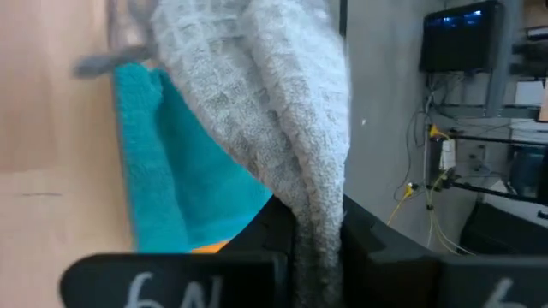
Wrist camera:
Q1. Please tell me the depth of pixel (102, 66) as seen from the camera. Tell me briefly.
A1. 21.9 cm or so.

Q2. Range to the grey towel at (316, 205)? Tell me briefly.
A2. Estimated at 7.9 cm.

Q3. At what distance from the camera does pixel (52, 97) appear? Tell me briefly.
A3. Maybe 20.2 cm.

